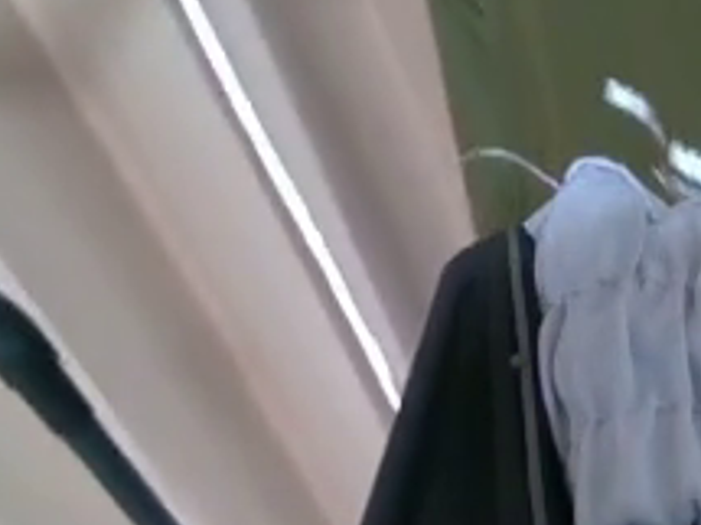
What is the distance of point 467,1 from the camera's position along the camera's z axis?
49.4 cm

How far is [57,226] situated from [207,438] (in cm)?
24.1

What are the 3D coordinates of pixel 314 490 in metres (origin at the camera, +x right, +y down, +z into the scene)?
(-0.031, 0.206, 0.960)

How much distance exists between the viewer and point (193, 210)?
0.75m

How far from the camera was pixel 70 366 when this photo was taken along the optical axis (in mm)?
830

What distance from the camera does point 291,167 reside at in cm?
74.0

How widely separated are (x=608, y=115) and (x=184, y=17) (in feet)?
0.99

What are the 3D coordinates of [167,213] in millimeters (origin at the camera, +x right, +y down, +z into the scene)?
(-123, -34, 749)

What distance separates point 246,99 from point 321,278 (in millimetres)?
161

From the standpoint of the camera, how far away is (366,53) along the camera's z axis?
70.0cm

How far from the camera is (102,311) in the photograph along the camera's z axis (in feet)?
2.63

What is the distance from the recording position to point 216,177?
736mm

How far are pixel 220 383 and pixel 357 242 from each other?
0.559 ft

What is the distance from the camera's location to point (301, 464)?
936mm

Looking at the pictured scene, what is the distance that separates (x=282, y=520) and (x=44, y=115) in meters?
0.46

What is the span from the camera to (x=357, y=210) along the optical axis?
77.4 cm

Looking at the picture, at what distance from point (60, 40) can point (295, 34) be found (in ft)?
0.46

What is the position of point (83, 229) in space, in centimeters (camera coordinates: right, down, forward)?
(-18.2, -2.3, 75.6)
